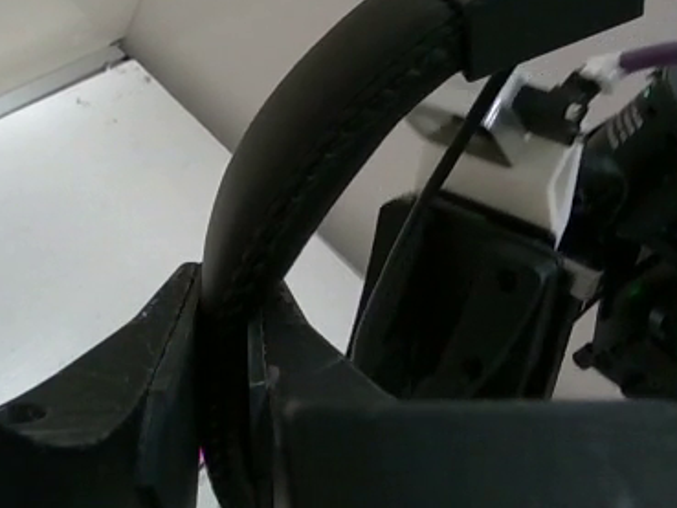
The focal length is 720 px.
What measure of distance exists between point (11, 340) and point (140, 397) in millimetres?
563

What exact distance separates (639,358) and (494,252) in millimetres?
110

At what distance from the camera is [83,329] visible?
0.618m

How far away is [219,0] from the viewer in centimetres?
78.4

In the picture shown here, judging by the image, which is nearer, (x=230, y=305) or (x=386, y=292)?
(x=230, y=305)

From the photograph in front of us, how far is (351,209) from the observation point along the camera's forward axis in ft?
2.768

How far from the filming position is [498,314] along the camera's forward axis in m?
0.259

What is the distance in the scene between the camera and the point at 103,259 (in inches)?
26.22

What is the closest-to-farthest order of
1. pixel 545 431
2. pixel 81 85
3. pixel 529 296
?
pixel 545 431 < pixel 529 296 < pixel 81 85

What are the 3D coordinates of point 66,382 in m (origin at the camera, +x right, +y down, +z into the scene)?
(-0.032, 0.015, 0.083)

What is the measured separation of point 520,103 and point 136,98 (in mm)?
642

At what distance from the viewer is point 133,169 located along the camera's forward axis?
2.438ft

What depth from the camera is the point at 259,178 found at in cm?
10.8

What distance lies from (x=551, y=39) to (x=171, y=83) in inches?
32.50

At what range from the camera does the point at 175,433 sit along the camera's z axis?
7.5 centimetres

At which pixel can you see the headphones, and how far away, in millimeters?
(298, 178), 104 millimeters

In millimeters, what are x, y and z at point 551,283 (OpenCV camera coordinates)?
(73, 10, 257)

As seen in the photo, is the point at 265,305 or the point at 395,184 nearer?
the point at 265,305
